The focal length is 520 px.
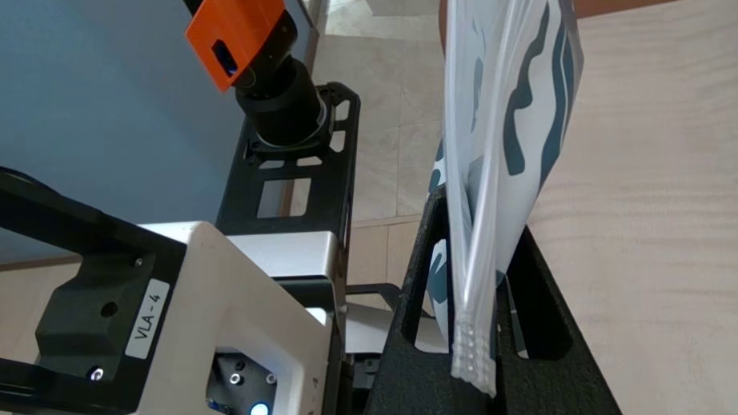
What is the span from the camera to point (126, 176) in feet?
3.92

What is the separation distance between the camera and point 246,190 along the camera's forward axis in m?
0.63

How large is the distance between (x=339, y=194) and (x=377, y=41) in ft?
4.19

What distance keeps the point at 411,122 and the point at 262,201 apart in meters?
0.92

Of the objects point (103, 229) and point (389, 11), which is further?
point (389, 11)

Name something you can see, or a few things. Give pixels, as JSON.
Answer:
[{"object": "bag", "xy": [507, 85]}]

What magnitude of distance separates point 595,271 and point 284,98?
0.40m

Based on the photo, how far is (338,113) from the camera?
0.69 metres

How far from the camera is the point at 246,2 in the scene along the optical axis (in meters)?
0.47

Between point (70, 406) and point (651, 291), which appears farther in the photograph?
point (651, 291)

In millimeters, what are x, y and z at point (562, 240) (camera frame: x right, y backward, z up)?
(121, -308, -20)

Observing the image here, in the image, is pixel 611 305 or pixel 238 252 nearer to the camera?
pixel 611 305

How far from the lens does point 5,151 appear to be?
114.5 centimetres

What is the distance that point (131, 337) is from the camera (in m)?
0.26

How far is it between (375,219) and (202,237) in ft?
3.38

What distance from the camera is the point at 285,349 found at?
0.42 m

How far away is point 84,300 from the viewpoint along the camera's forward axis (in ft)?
0.90

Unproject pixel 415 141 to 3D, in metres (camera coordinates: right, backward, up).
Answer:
(0.139, -1.438, 0.187)
